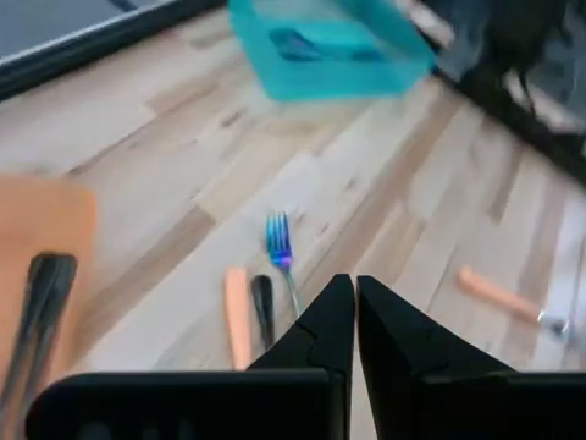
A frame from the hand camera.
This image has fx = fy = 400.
<question>Is the spot at pixel (x=128, y=21) further away from the camera than the blue fork near (x=278, y=245)? True or false?</question>
<answer>True</answer>
<question>Tell me the distance between the camera and the spot at pixel (x=578, y=350). Report lengths in centimetres.</question>
<answer>44.6 centimetres</answer>
<question>So how far away from us is the spot at pixel (x=70, y=301) in this picture in centimetres?</question>
<answer>31.1 centimetres</answer>
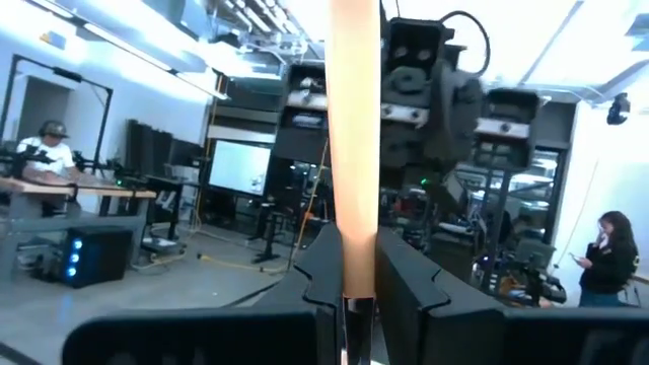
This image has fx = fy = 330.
<question>Is the spot at pixel (x=63, y=62) further away from the camera than the spot at pixel (x=388, y=332)? True or false?</question>
<answer>True</answer>
<question>Tell me the distance between the camera and the peach-orange handle near (x=354, y=132). Report lengths in centimetres.</question>
<answer>9.6 centimetres</answer>
<question>So how far away from us is the spot at pixel (x=88, y=150) in this picture in centimetres?</question>
<answer>387.3 centimetres</answer>
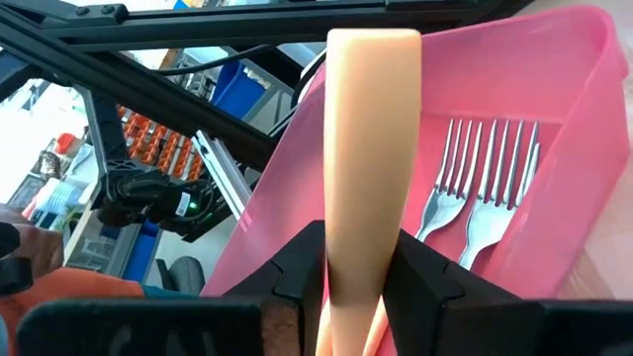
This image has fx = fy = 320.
<question>Is the spot at pixel (x=258, y=173) further away from the camera than the orange-handled fork near (x=373, y=148)? True or false?</question>
<answer>True</answer>
<question>Tell me the distance between the camera and the spot at pixel (x=176, y=279). Report lengths in centimetres.</question>
<answer>126.5 centimetres</answer>
<question>So how far away from us is the spot at pixel (x=232, y=108) in this picture in centimetres?</question>
<answer>199.3 centimetres</answer>
